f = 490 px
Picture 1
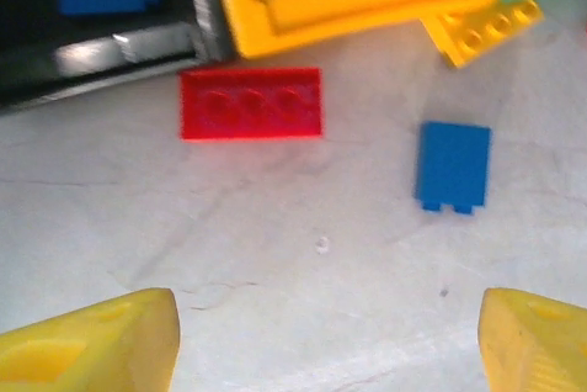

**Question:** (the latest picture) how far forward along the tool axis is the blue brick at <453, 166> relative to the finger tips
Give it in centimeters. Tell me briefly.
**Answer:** That'd be 13.1 centimetres.

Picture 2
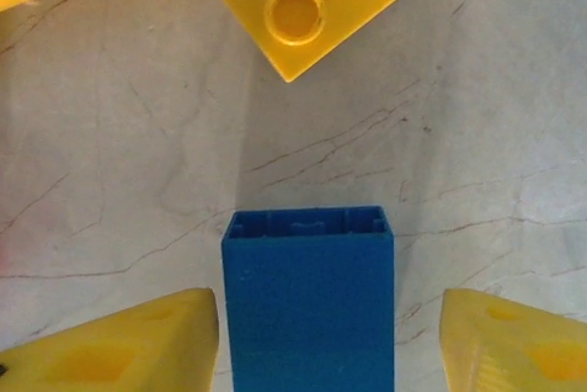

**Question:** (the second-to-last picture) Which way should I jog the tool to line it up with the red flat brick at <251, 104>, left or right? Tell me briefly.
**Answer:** Easy: left.

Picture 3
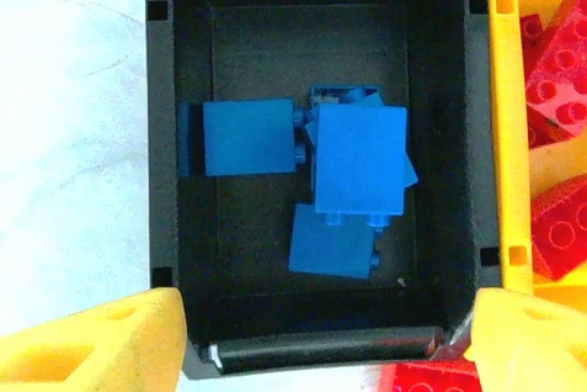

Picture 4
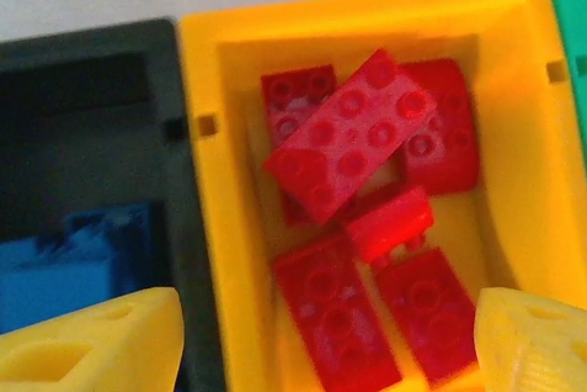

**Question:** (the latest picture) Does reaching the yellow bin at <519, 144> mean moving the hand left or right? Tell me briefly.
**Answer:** Right, I think.

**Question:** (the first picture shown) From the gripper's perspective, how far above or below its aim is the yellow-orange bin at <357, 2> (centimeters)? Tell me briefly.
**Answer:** Estimate: 3.2 centimetres up.

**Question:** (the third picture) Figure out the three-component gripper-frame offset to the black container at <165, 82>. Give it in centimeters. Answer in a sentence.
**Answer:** The fingertips need to go 5.4 centimetres to the left, 1.6 centimetres up and 8.6 centimetres forward.

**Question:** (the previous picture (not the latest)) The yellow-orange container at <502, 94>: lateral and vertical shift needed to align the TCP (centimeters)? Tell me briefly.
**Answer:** Roughly 6.2 centimetres to the right and 1.0 centimetres up.

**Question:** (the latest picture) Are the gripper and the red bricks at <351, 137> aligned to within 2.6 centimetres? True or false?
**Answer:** true

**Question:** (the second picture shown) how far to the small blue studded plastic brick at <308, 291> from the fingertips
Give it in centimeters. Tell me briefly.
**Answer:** The gap is 0.8 centimetres.

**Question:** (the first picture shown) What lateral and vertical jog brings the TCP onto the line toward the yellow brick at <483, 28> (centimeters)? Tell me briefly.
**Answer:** Roughly 7.4 centimetres to the right and 1.6 centimetres up.

